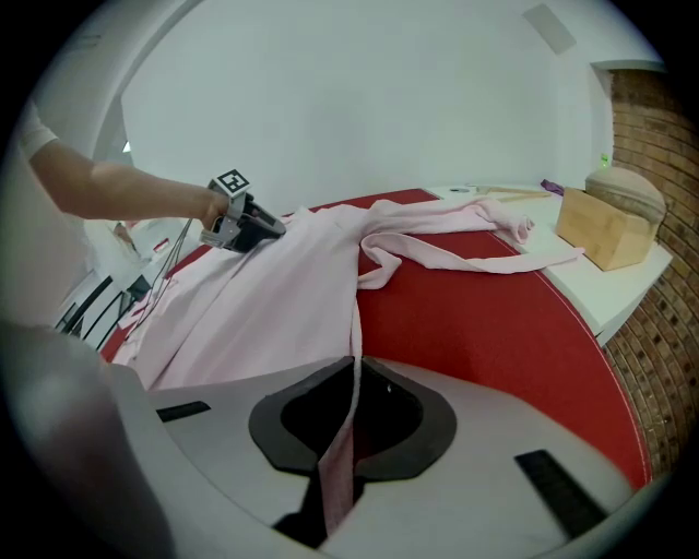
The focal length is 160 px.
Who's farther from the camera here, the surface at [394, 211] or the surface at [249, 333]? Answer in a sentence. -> The more distant is the surface at [394, 211].
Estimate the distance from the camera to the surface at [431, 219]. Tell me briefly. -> Maybe 266 millimeters.
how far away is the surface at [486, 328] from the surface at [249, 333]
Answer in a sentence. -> They're about 218 millimeters apart.
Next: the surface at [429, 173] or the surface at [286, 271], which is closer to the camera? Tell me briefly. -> Going with the surface at [286, 271].
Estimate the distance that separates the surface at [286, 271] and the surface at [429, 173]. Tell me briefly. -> Around 600 millimeters, point to point.
